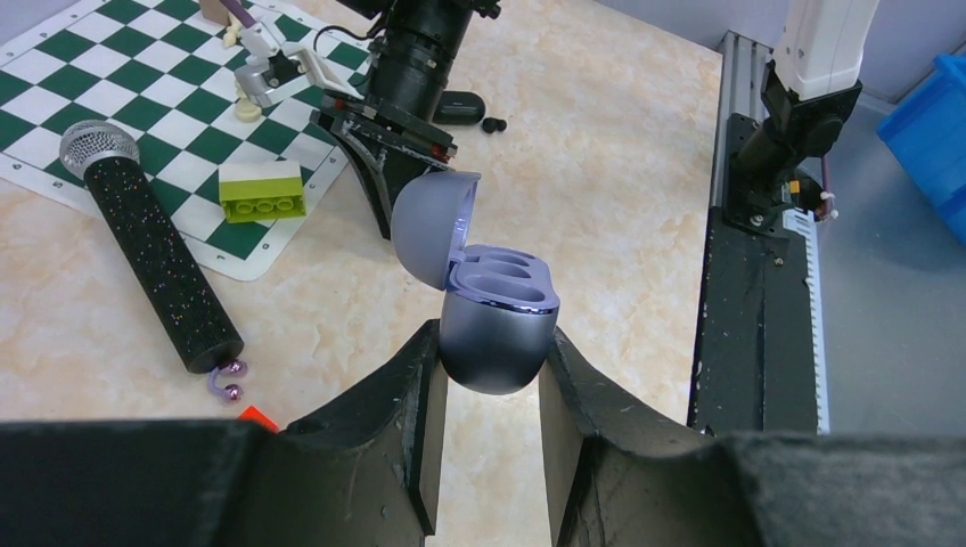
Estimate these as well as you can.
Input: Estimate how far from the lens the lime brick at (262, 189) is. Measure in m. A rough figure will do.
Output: about 0.40 metres
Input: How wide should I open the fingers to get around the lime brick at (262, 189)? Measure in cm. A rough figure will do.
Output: about 6 centimetres
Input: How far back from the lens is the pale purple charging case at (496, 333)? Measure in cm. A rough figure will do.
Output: about 11 centimetres
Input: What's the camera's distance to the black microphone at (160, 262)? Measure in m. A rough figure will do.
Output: about 0.35 metres
